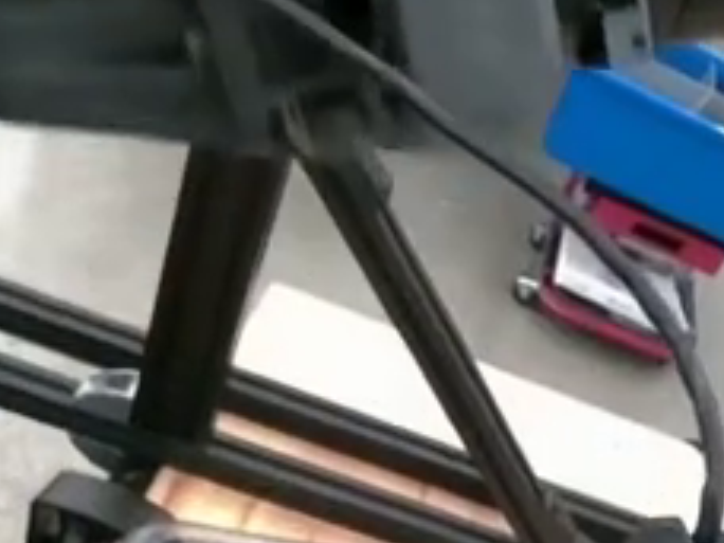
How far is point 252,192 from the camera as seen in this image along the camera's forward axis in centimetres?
47.6

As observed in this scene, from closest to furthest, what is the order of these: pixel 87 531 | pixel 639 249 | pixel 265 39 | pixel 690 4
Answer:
pixel 265 39
pixel 690 4
pixel 87 531
pixel 639 249

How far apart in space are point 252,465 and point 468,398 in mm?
131

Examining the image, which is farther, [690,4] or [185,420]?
[185,420]

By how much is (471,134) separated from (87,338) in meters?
0.51

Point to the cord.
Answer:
[712,439]

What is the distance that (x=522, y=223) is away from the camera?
2401mm

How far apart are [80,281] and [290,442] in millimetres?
1281

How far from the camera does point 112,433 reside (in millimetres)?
566

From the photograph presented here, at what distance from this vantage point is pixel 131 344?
60.9cm

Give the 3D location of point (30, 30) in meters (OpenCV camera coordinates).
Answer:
(-0.051, -0.038, 0.187)

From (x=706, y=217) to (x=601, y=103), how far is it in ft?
0.99

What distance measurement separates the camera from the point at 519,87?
0.13m

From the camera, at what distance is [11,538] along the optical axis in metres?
1.38

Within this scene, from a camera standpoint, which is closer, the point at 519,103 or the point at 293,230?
the point at 519,103

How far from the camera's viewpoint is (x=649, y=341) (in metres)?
2.04

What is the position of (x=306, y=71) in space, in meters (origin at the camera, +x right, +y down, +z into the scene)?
(-0.008, -0.032, 0.177)

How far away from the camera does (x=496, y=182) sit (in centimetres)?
251.1
